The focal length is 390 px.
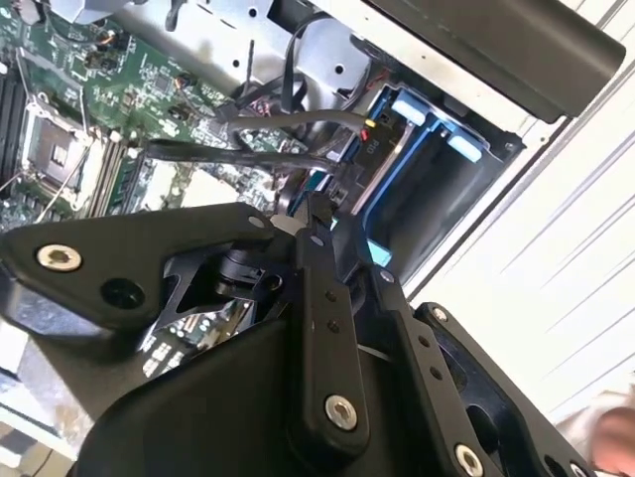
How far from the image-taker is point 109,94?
0.353 meters

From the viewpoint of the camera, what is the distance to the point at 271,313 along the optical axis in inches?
4.01

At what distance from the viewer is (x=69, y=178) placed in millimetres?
394

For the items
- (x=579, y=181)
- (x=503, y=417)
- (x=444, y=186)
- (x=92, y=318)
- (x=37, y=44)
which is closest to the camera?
(x=92, y=318)

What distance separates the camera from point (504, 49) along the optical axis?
154 millimetres

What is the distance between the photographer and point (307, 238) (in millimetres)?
117

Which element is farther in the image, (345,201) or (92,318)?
(345,201)

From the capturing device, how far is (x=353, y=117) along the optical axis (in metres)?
0.186

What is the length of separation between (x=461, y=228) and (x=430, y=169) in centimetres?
14.3

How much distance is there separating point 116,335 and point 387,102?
0.165m

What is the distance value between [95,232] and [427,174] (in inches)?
11.26

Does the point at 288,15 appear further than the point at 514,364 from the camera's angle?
No

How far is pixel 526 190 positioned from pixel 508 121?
200 mm

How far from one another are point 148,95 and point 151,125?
0.026 m

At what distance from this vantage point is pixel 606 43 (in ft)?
0.494

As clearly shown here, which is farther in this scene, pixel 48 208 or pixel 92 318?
pixel 48 208

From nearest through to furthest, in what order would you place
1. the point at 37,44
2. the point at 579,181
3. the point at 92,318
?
the point at 92,318, the point at 579,181, the point at 37,44

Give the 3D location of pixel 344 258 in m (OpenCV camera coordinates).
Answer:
(0.010, 0.007, 0.135)

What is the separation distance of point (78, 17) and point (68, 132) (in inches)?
6.00

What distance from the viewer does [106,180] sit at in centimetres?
38.2

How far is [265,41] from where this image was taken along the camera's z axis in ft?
0.776

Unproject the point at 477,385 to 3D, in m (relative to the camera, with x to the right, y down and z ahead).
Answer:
(0.040, 0.037, 0.097)

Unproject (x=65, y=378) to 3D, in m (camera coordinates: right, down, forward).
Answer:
(-0.039, 0.022, 0.061)
